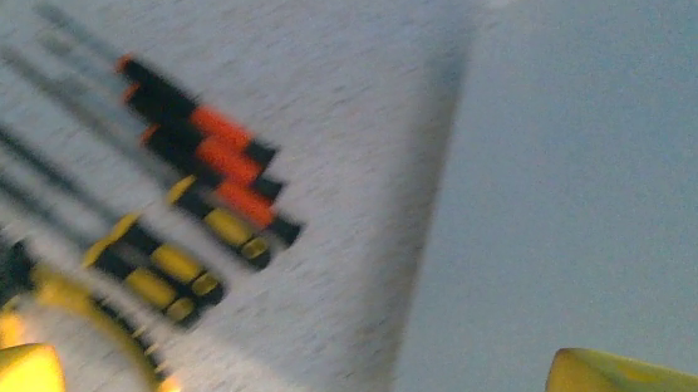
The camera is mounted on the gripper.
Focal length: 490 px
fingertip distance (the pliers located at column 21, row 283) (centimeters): 16.6
